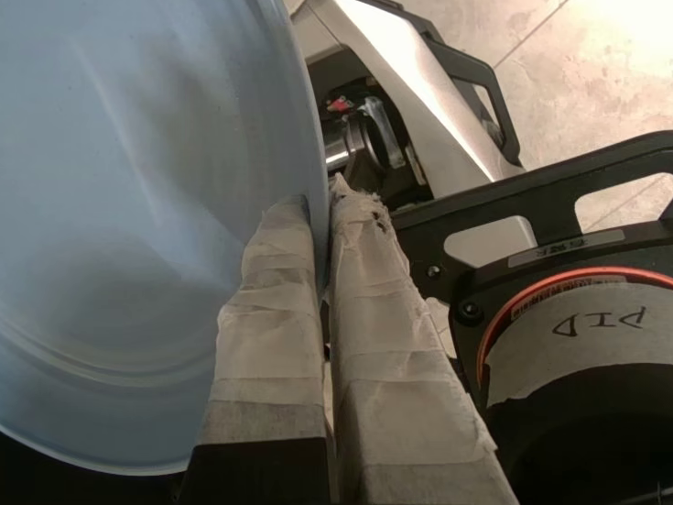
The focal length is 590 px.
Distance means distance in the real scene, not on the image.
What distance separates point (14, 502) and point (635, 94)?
0.963 meters

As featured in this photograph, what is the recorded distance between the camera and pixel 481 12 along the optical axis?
935 mm

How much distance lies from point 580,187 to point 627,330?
74mm

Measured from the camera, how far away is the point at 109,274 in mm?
194

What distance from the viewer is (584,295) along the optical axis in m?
0.234

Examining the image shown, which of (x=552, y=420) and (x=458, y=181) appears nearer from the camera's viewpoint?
(x=552, y=420)

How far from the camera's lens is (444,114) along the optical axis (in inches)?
31.92

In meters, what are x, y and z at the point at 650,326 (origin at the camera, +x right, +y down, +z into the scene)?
(0.105, 0.025, 0.210)

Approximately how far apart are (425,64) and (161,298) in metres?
0.706

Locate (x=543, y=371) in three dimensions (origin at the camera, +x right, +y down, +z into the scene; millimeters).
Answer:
(70, 40, 209)

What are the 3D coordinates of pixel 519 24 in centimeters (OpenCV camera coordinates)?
(28.0, -35.3, 93.0)

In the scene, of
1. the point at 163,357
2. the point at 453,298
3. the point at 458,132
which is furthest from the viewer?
the point at 458,132

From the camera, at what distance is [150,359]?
0.638 feet

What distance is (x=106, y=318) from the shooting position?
19.7 centimetres

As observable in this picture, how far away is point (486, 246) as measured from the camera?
0.908 ft

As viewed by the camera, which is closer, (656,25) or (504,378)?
(504,378)

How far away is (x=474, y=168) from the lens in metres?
0.818

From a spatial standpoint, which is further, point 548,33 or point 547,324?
point 548,33

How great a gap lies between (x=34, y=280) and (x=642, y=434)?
0.202 metres

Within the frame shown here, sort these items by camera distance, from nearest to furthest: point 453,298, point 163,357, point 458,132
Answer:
point 163,357, point 453,298, point 458,132

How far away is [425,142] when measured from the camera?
0.835 m

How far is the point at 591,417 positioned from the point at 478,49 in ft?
2.855

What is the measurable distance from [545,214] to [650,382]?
0.308 feet
